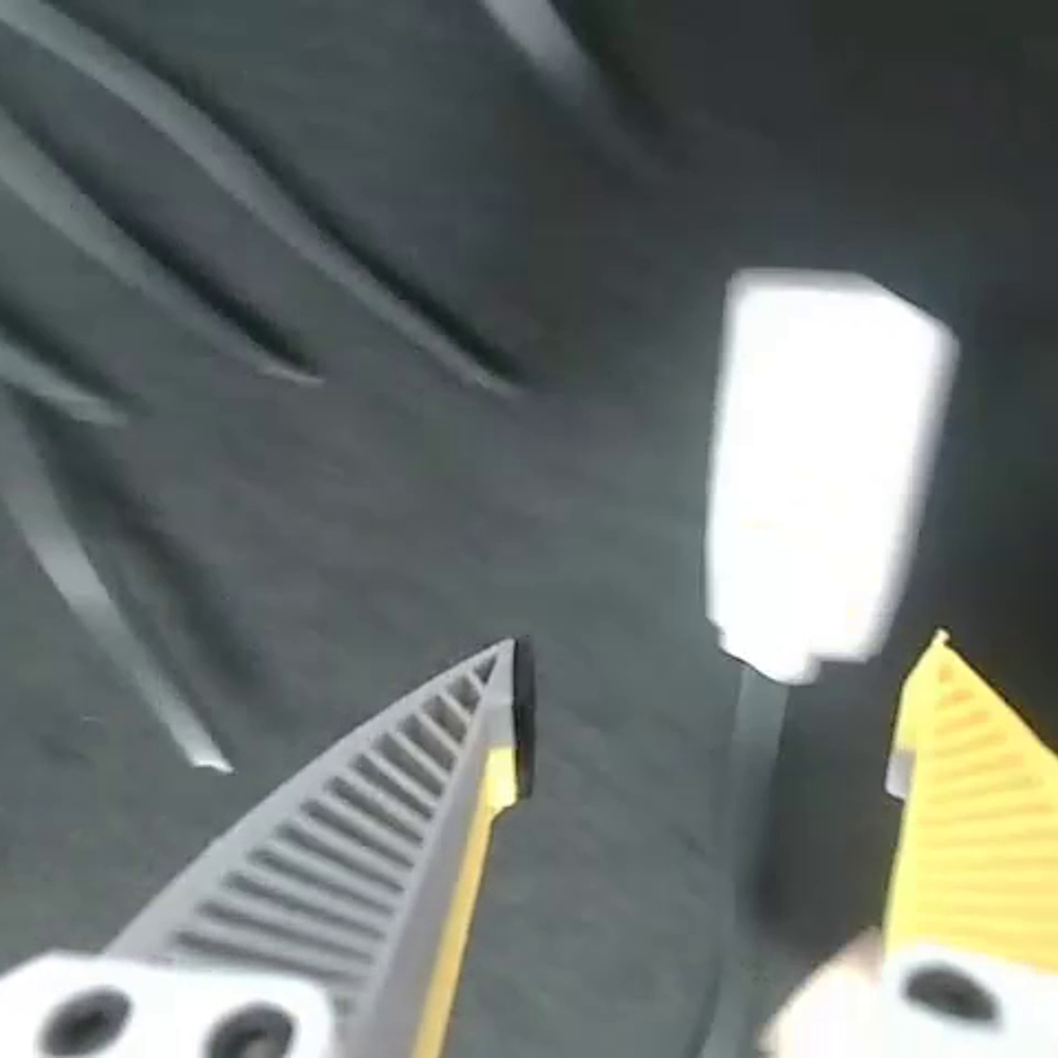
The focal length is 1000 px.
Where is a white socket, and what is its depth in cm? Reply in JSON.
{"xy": [821, 463], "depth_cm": 16.2}
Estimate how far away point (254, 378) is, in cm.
16.8
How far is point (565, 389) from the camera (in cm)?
16.4
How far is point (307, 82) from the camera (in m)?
0.15
